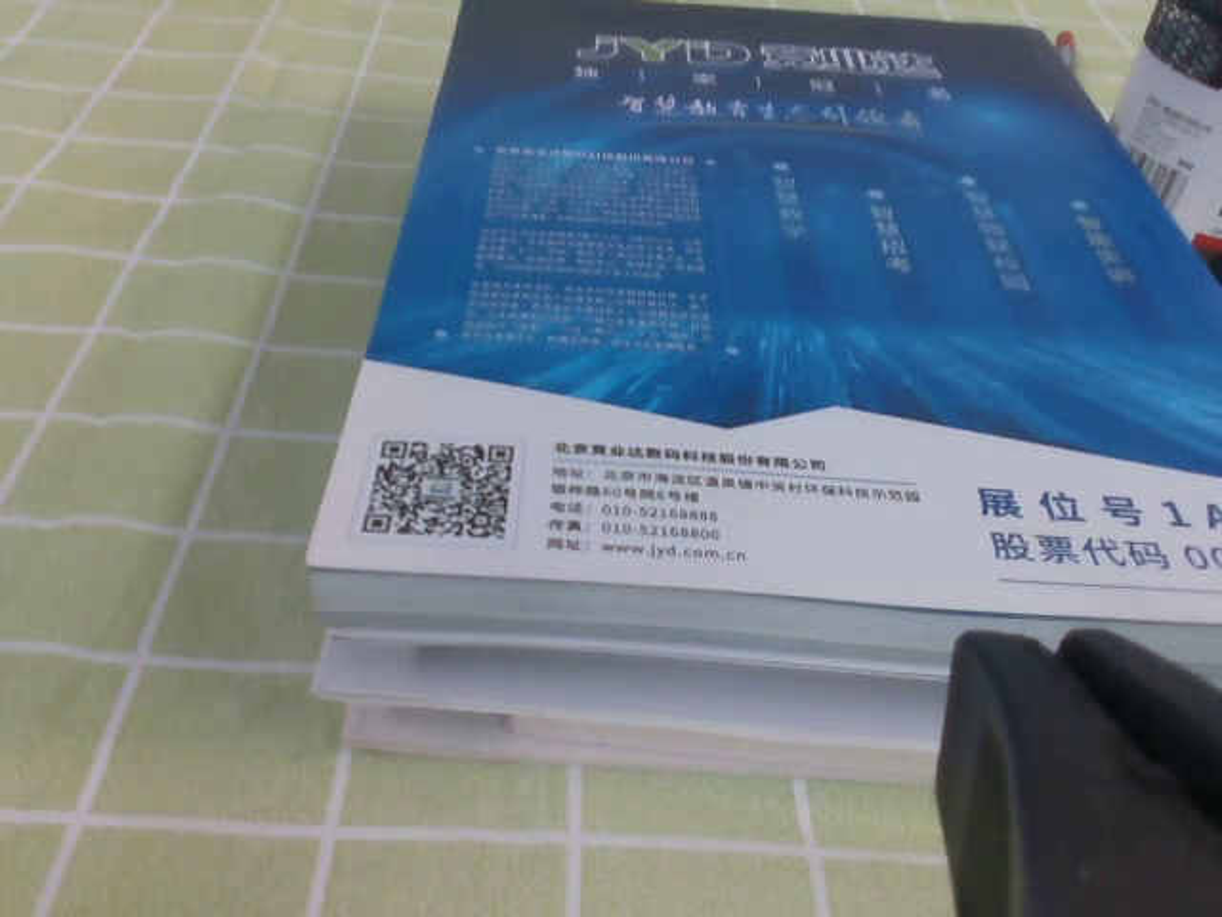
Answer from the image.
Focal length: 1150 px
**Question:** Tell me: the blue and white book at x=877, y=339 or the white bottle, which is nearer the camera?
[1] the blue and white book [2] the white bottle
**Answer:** 1

